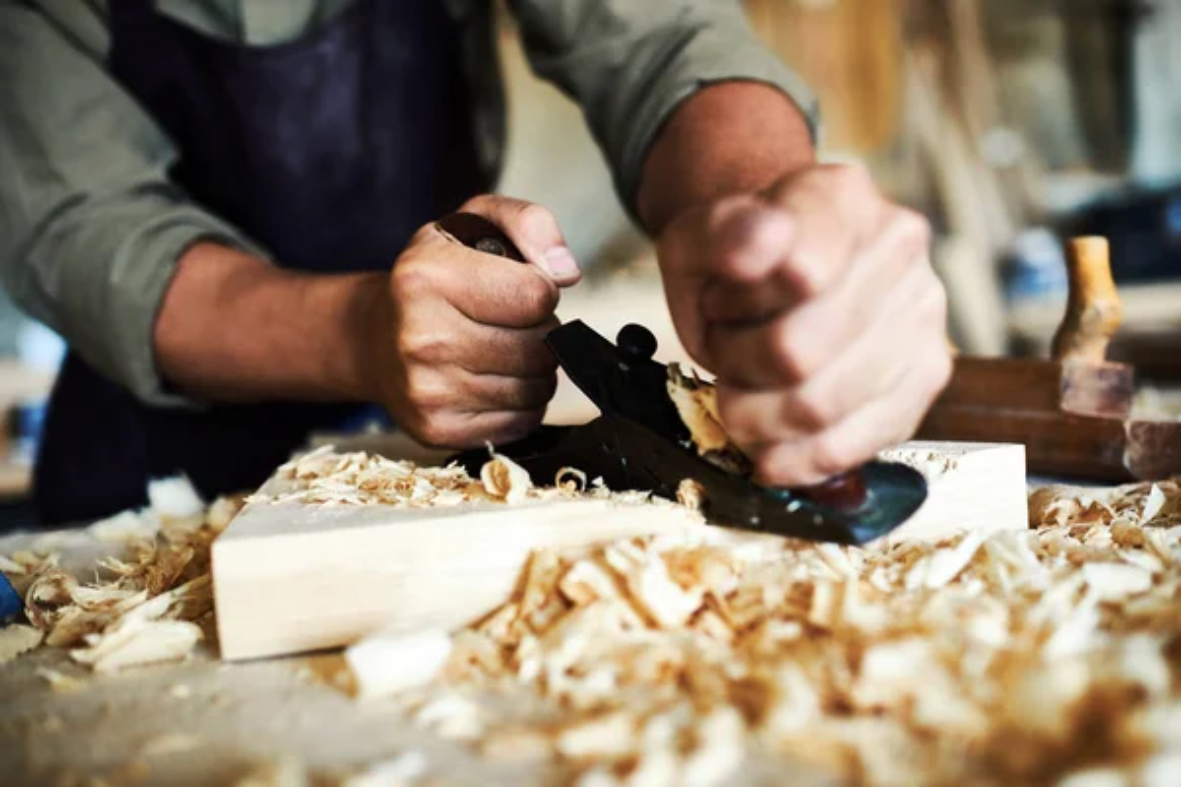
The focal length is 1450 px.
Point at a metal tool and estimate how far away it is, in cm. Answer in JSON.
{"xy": [668, 447], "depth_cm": 71.5}
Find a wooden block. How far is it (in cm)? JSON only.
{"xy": [491, 549], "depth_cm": 68.7}
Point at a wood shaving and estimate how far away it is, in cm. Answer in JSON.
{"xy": [703, 420], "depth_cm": 70.3}
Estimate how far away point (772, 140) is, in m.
0.91
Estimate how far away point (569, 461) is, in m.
0.77
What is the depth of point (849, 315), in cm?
62.7
